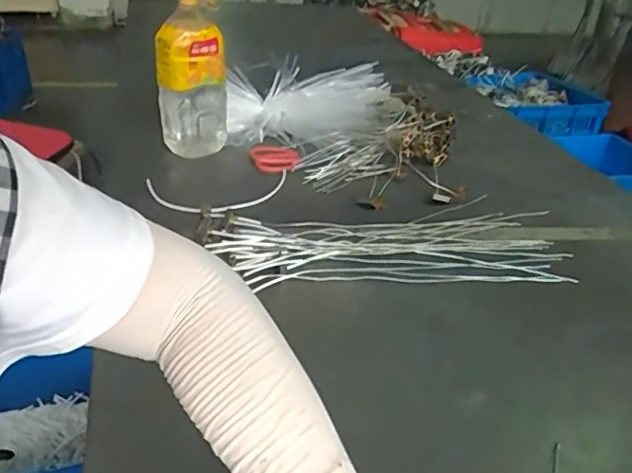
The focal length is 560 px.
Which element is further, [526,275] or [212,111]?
[212,111]

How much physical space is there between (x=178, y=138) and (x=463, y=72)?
1655 millimetres

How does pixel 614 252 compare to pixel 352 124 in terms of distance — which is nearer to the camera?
pixel 614 252

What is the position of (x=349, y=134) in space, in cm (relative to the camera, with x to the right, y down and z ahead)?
(6.8, -20.7, 113.6)

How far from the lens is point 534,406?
61.2 cm

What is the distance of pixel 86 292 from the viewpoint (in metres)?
0.280

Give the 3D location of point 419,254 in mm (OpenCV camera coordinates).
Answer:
(155, 28, 838)

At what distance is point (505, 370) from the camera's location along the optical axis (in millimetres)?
657

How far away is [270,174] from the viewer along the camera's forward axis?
1.077 metres

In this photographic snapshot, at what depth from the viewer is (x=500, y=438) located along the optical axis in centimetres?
59.8

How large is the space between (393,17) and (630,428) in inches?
85.18

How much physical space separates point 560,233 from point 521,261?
173 mm

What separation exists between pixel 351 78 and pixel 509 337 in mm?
696

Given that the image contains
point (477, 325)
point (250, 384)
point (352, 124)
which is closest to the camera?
point (250, 384)

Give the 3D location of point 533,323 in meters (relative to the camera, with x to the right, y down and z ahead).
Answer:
(0.291, 0.116, 0.741)

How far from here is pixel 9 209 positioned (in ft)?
0.808

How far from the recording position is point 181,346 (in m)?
0.333

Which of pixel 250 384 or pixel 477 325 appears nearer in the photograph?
pixel 250 384

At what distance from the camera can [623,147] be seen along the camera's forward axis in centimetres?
202.5

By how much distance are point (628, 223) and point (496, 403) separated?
2.007 feet

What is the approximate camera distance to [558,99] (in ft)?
6.731

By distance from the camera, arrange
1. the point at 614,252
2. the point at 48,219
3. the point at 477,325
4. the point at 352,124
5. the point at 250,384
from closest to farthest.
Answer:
the point at 48,219, the point at 250,384, the point at 477,325, the point at 614,252, the point at 352,124

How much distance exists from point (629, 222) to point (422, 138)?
16.73 inches
